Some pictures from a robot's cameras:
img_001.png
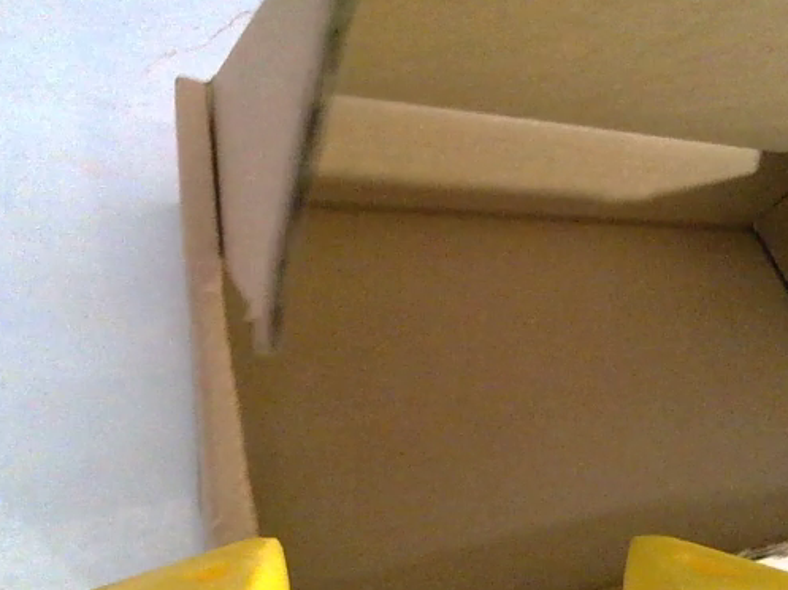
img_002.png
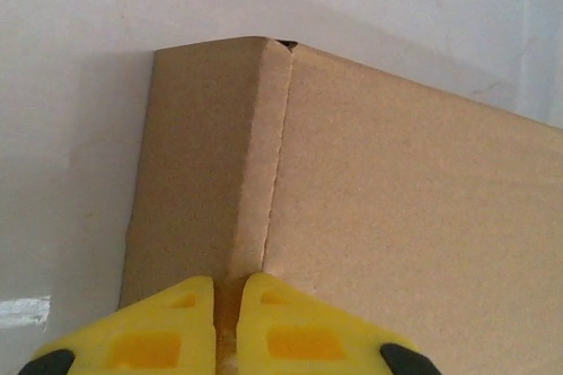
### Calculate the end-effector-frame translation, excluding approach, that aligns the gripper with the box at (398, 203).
46 millimetres to the right and 5 millimetres up.

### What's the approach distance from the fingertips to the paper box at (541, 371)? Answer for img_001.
132 millimetres ahead.

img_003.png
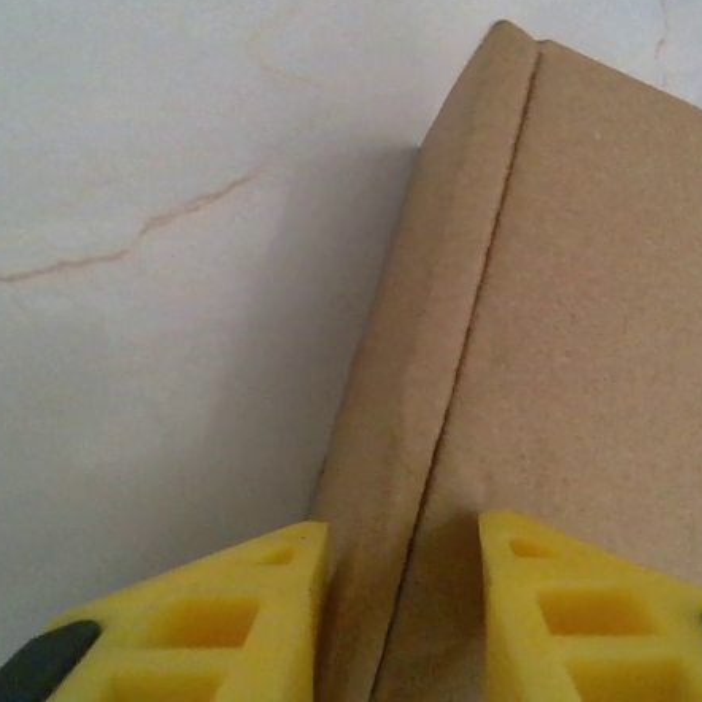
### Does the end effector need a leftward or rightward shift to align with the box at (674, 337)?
I'm going with right.

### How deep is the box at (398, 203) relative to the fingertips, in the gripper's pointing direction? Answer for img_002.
Roughly 29 millimetres.

